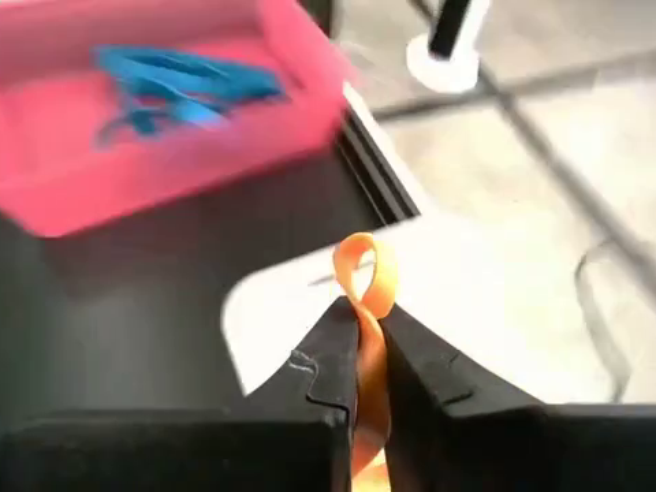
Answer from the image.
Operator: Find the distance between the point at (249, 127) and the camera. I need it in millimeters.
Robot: Roughly 290 mm.
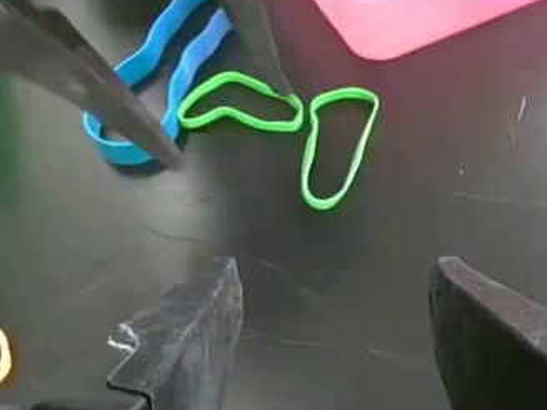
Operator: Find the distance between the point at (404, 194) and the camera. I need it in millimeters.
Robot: Roughly 253 mm.
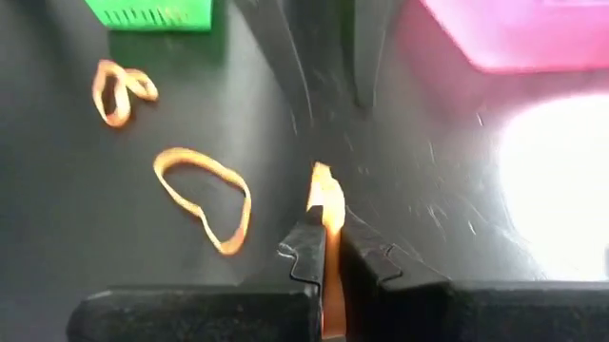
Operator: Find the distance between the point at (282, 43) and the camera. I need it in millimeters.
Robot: Roughly 94 mm.
